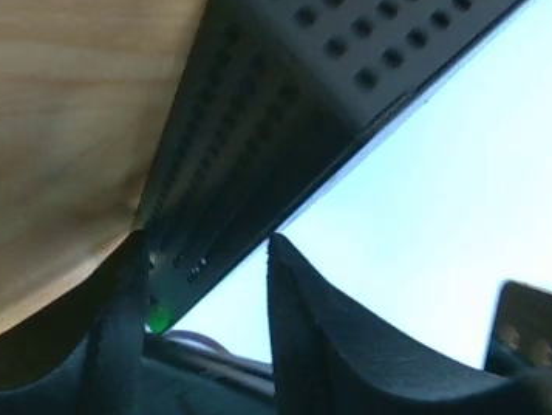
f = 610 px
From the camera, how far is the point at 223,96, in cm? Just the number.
8.2
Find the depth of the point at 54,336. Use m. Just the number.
0.081
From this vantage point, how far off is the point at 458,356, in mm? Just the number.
548
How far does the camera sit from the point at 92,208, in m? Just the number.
0.110
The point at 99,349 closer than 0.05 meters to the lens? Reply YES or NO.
NO
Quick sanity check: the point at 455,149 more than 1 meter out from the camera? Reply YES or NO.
NO
